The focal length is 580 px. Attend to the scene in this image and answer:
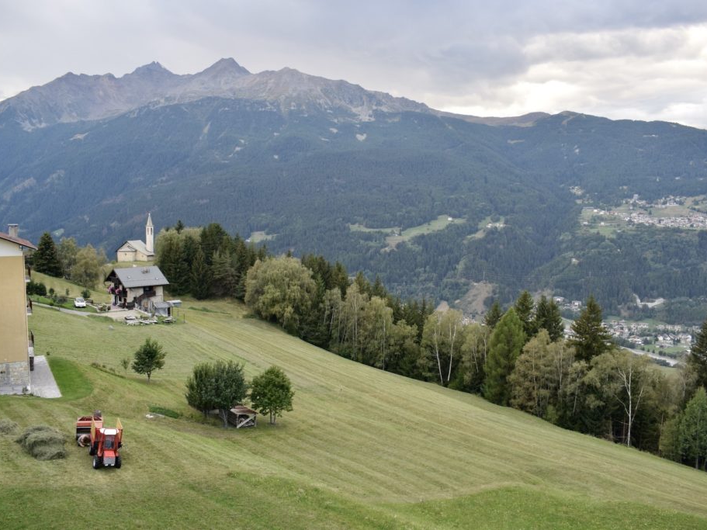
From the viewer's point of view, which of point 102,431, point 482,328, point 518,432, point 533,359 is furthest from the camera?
point 482,328

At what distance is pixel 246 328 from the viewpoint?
258 ft

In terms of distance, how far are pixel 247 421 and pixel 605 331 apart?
4936 cm

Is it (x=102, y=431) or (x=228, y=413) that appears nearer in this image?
(x=102, y=431)

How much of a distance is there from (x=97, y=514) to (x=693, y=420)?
174 ft

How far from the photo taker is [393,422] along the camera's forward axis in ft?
147

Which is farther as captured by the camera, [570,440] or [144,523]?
[570,440]

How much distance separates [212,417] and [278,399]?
15.0ft

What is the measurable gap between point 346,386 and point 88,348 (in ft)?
77.2

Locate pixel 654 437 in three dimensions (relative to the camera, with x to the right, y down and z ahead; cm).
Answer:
(3264, 1870, 6259)

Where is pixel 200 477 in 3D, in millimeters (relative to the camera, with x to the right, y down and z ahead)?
(-6215, 8650, 23374)

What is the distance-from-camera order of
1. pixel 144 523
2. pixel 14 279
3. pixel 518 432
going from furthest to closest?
pixel 518 432
pixel 14 279
pixel 144 523

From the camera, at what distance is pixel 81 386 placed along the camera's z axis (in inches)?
1397

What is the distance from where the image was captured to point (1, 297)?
34.9 m

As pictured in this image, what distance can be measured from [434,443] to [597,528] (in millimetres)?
14376

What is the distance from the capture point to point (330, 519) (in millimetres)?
21681

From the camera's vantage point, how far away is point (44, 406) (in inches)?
1181

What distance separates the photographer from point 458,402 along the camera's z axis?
61.6 metres

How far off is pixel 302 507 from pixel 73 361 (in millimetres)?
27228

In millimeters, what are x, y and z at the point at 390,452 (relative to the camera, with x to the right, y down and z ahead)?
(2347, 11804, 36321)

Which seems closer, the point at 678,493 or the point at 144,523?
the point at 144,523

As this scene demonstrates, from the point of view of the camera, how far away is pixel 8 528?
1782 centimetres

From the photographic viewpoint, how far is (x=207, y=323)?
75.0 meters
